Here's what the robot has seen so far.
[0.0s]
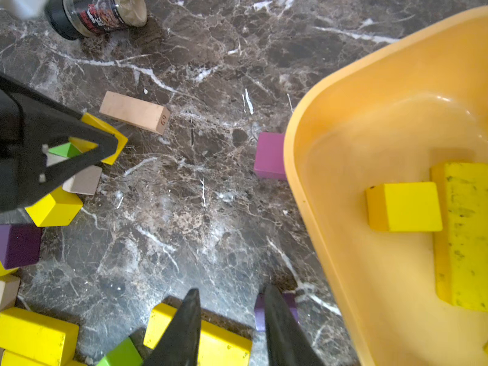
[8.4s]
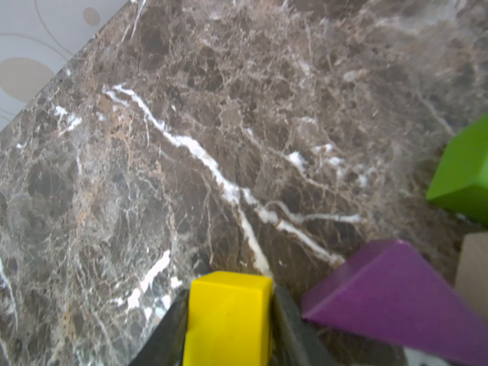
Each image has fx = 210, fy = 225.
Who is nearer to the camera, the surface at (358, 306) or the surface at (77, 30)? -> The surface at (358, 306)
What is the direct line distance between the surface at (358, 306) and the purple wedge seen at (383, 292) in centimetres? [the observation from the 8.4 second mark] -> Approximately 0.9 centimeters
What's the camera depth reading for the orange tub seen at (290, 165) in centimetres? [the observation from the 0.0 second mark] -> Approximately 12.3 centimeters
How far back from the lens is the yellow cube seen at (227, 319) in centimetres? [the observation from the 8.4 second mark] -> Approximately 7.7 centimeters
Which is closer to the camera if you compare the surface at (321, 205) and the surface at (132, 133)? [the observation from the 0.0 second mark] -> The surface at (321, 205)
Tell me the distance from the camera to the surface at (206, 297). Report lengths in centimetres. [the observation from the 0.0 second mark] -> Approximately 18.5 centimeters
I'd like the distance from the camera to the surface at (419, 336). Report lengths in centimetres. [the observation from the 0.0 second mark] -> Approximately 15.6 centimeters
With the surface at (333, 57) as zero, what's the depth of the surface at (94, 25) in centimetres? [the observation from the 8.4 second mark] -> Approximately 12.2 centimeters
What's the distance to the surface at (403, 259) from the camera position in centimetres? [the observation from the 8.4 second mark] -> Approximately 6.8 centimeters
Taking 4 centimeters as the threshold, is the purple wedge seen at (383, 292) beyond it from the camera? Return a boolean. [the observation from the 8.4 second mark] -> True
